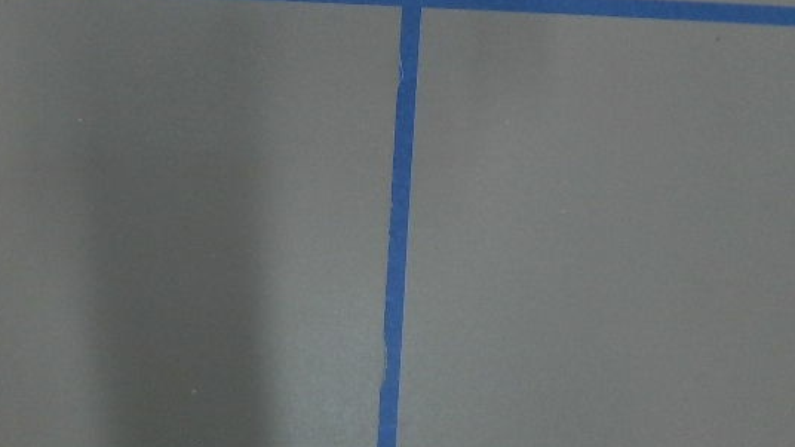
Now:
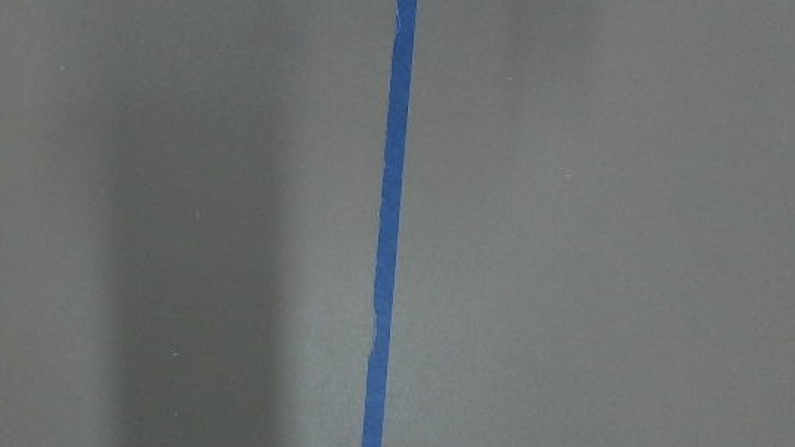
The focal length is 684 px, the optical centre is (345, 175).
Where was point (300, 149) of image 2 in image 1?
[311, 192]
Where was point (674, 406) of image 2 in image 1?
[666, 422]
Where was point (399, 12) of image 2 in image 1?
[401, 62]
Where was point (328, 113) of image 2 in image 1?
[337, 158]
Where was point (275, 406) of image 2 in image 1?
[292, 438]
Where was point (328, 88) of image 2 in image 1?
[336, 134]
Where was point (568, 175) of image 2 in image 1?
[562, 211]
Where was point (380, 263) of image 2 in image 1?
[389, 298]
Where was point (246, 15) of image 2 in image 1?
[257, 68]
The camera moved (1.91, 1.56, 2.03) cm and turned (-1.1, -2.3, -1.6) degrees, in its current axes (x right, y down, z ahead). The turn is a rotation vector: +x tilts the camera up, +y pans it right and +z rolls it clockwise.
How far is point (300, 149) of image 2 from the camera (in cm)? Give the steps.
Match in image 1: (311, 192)
Lens distortion: small
Without the rotation = (311, 192) rotated by (1.1, 2.3, 1.6) degrees = (338, 178)
Shift in x = 338 - 300 = 38 px
Pixels from centre = 338 - 345 = -7 px
Depth = (focal length * move right - pixels from centre * move ahead) / shift = (684 * 1.91 - (-7) * 2.03) / 38 = (1306.44 - (-14.21)) / 38 = 1320.65 / 38 = 34.8 cm
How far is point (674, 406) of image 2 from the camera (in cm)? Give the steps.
Match in image 1: (666, 422)
Lens distortion: small
Without the rotation = (666, 422) rotated by (1.1, 2.3, 1.6) degrees = (691, 421)
Shift in x = 691 - 674 = 17 px
Pixels from centre = 691 - 345 = 346 px
Depth = (focal length * move right - pixels from centre * move ahead) / shift = (684 * 1.91 - 346 * 2.03) / 17 = (1306.44 - 702.38) / 17 = 604.06 / 17 = 35.5 cm
